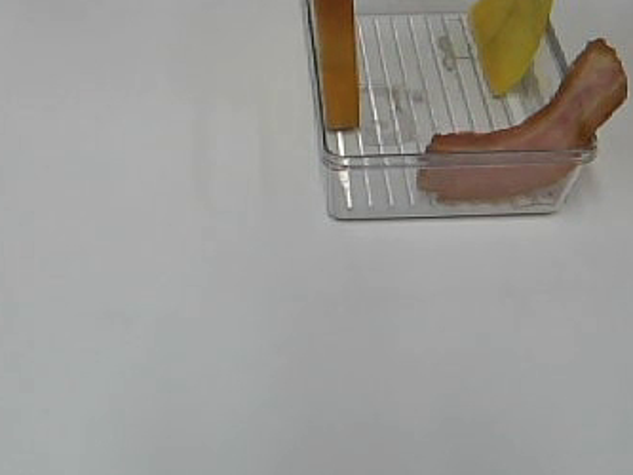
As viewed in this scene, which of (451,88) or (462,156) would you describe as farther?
(451,88)

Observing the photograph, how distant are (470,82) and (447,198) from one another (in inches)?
4.32

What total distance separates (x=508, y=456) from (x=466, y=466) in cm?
1.9

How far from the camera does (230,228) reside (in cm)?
47.7

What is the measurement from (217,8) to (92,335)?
10.12 inches

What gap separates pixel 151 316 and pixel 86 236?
6.1 centimetres

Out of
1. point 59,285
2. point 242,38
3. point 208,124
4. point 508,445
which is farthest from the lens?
point 242,38

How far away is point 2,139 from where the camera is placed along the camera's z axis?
0.510 m

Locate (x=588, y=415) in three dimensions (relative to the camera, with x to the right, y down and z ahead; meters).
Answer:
(0.118, 0.078, 0.416)

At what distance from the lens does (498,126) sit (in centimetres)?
53.8

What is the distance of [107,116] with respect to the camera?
526 mm

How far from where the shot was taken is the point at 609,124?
54.3 cm

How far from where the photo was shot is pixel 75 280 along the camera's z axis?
0.449 meters

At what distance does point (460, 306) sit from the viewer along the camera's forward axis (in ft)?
1.483

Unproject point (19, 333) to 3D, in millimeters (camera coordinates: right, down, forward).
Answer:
(-137, 44, 428)

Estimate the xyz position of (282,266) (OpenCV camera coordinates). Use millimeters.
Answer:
(-17, 15, 463)

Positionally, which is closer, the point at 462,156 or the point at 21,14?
the point at 462,156

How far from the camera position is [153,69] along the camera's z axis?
55.5 centimetres

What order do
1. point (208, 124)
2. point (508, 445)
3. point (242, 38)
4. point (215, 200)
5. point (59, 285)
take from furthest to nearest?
point (242, 38) > point (208, 124) > point (215, 200) > point (59, 285) > point (508, 445)

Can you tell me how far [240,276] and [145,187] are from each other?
79mm

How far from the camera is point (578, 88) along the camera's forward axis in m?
0.468

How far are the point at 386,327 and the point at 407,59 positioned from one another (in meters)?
0.201

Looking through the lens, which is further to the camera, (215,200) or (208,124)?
(208,124)
